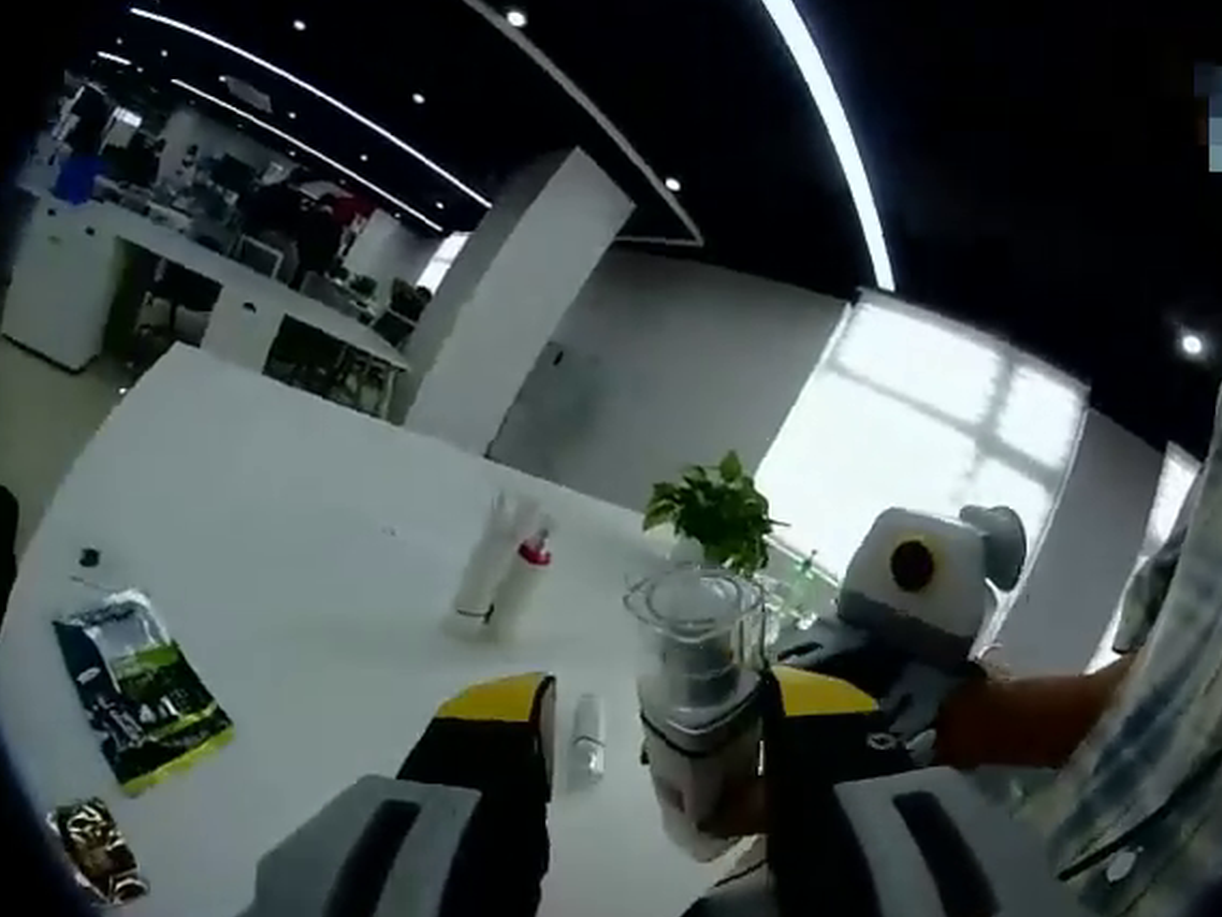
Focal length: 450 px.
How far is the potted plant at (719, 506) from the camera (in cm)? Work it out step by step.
Actual size ≈ 36.1 cm
Endpoints: (656, 484), (774, 525)
Size in pixels = sqrt((774 - 656)^2 + (525 - 484)^2) = 125 px
Distance = focal length * actual size / size in pixels = 450 * 36.1 / 125 = 130.0 cm
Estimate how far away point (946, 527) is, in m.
0.168
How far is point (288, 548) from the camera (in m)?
0.383
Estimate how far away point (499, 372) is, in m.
2.852
